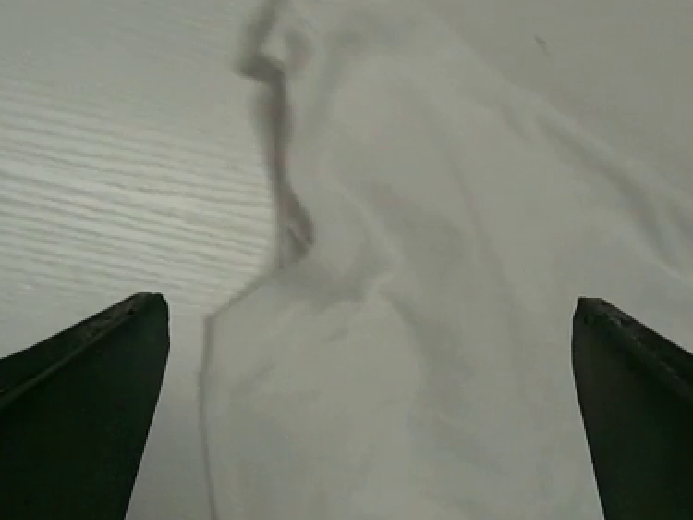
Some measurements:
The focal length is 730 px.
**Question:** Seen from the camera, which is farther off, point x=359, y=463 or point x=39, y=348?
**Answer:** point x=359, y=463

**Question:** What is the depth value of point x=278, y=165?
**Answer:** 33.0 cm or so.

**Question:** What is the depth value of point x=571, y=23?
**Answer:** Looks like 41.2 cm.

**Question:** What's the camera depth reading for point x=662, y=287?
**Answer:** The camera is 42.5 cm from point x=662, y=287.

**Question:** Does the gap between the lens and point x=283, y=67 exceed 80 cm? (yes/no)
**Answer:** No.

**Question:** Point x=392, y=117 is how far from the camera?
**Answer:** Its depth is about 35.7 cm.

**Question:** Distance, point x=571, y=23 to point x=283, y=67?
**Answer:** They're about 18.5 cm apart.

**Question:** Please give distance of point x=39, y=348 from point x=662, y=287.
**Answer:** They're about 39.0 cm apart.

